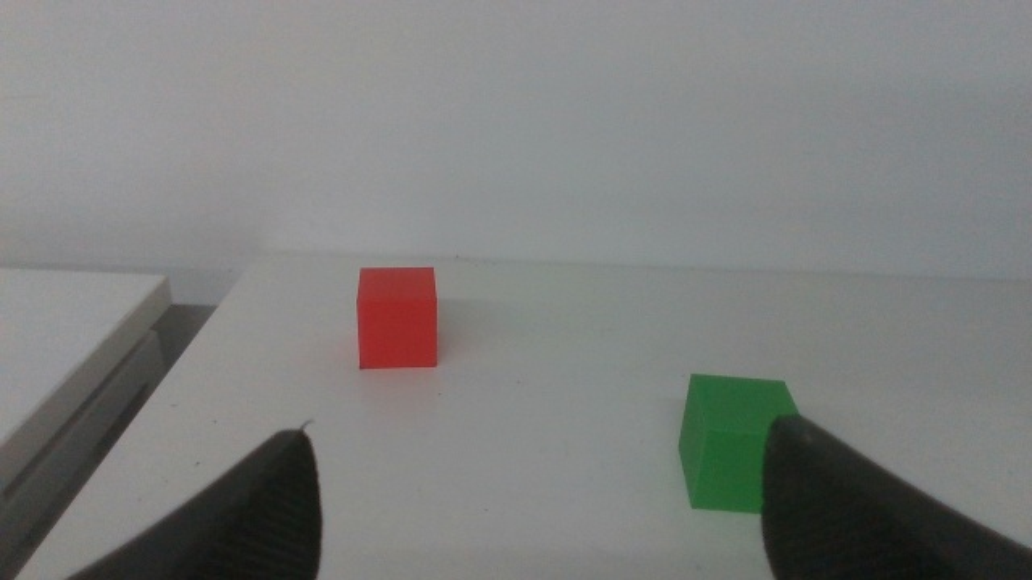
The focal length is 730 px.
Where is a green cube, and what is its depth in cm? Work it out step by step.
Location: (732, 408)
Opposite edges: (731, 509), (741, 379)
Size in the image = sqrt((741 - 731)**2 + (509 - 379)**2) = 130 px
True size ~ 6.9 cm
Depth = focal length * true size / size in the image = 730 * 6.9 / 130 = 38.7 cm
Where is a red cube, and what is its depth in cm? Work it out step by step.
Location: (395, 289)
Opposite edges: (396, 268), (396, 366)
Size in the image = 366 - 268 = 98 px
True size ~ 6.8 cm
Depth = focal length * true size / size in the image = 730 * 6.8 / 98 = 50.7 cm
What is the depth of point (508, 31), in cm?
57.3
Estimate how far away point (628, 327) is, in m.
0.561
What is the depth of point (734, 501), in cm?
38.3
